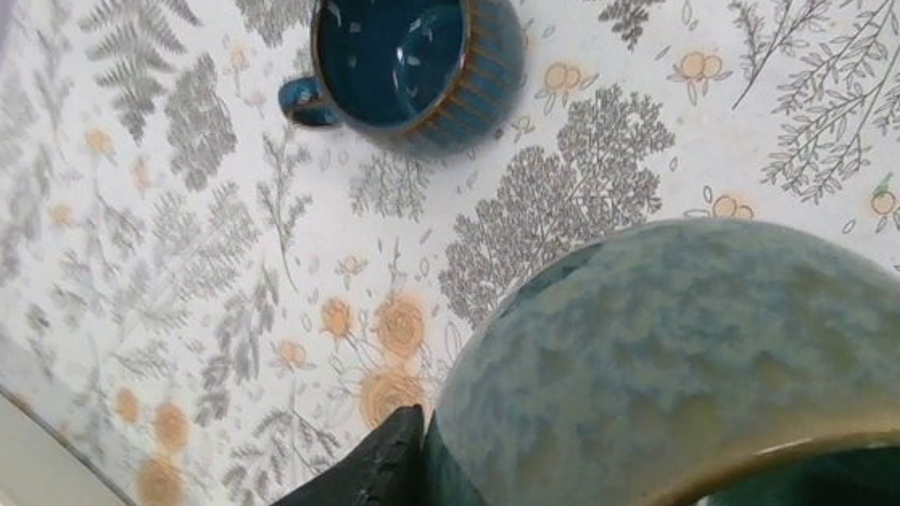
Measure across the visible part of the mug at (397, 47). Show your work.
Real size ≈ 8.9 cm
Edge pixels: (315, 14), (514, 94)
Size in the image = sqrt((514 - 315)^2 + (94 - 14)^2) = 214 px
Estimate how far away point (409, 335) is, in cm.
35.1
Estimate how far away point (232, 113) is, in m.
0.39
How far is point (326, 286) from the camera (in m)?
0.37
